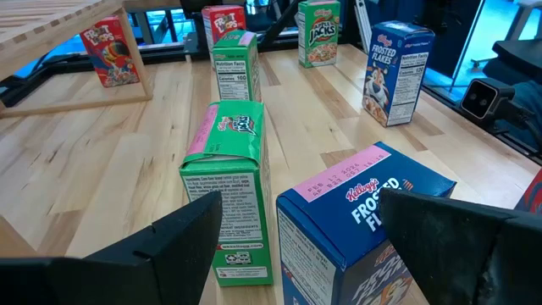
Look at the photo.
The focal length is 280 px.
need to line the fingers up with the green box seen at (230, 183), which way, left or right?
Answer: Left.
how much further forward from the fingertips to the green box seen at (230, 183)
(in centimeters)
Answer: About 3.8 cm.
